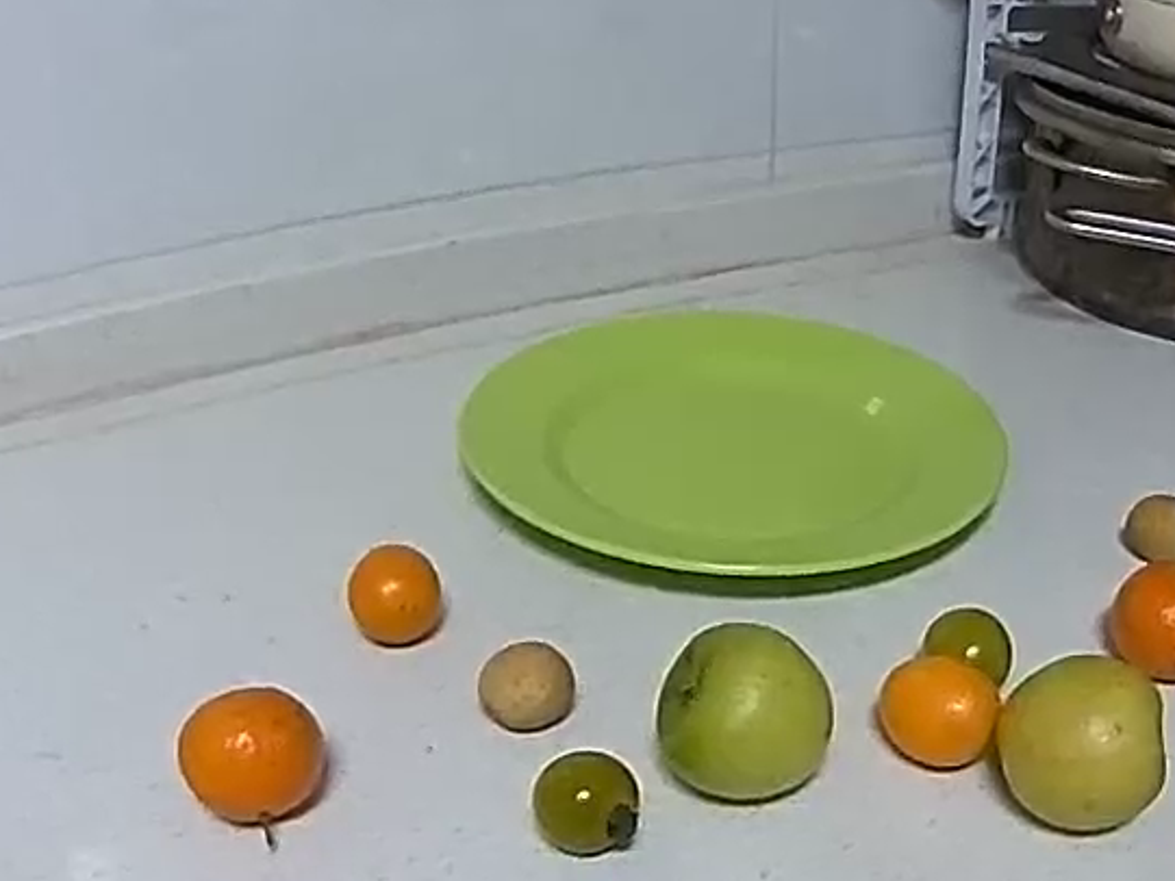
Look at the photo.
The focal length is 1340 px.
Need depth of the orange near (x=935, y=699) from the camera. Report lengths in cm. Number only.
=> 38.0
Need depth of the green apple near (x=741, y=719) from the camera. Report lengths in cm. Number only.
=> 36.1
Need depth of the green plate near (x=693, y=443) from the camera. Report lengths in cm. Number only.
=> 56.1
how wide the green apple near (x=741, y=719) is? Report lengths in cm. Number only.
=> 5.0
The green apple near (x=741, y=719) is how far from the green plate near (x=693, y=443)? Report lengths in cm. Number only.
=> 22.0
